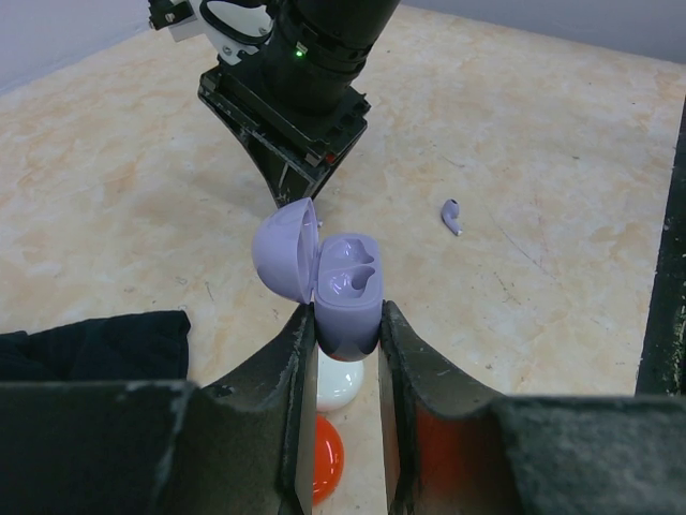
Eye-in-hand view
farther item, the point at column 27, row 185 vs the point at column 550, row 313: point at column 27, row 185
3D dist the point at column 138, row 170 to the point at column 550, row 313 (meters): 0.386
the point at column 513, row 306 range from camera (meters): 0.303
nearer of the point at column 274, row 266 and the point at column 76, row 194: point at column 274, row 266
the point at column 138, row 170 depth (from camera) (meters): 0.405
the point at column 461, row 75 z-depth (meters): 0.526
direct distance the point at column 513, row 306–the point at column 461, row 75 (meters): 0.347
